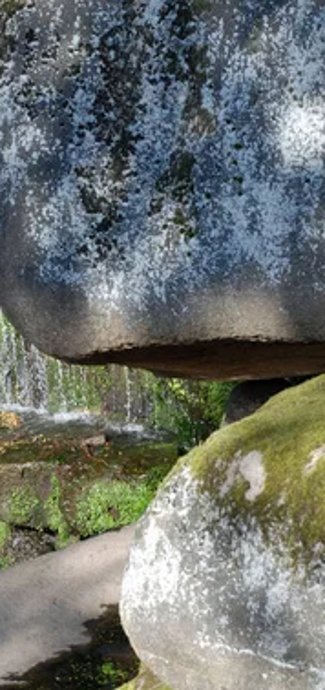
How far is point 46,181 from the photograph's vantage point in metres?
2.40

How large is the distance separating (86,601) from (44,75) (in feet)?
5.64

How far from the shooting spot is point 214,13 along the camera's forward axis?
229cm

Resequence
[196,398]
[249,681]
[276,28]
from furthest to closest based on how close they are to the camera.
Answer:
[196,398], [276,28], [249,681]

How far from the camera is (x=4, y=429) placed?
20.9 ft

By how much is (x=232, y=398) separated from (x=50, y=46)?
3.22ft

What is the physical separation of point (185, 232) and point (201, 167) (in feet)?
0.37

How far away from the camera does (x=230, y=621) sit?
1.73m

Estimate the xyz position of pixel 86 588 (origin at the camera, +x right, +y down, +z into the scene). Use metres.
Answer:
(-0.21, 0.67, 3.74)

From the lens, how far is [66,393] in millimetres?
6751

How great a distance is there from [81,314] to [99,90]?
396 millimetres

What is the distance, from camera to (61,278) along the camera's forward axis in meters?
2.43

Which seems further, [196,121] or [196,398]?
[196,398]

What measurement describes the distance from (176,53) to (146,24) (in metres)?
0.08

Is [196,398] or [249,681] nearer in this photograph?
[249,681]

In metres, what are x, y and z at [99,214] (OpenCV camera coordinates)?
(-0.11, -0.23, 2.38)

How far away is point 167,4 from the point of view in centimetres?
233

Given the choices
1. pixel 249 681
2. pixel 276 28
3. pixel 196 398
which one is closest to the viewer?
pixel 249 681

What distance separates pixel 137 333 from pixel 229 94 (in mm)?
445

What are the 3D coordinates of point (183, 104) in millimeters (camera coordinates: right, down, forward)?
(36, -408, 2319)

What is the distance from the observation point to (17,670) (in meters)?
3.32

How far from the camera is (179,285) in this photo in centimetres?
235

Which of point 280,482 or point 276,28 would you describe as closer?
point 280,482
